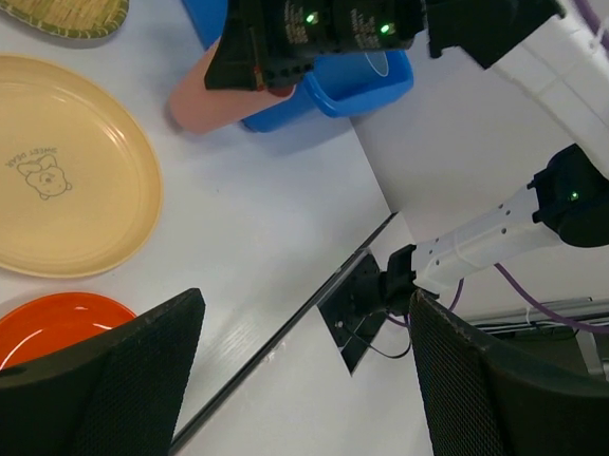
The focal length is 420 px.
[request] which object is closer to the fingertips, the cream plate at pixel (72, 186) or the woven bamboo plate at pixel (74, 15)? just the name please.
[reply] the cream plate
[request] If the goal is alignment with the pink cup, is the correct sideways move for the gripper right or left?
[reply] left
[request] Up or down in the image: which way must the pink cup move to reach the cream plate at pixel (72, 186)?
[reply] down
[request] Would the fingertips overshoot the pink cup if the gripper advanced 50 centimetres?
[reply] yes
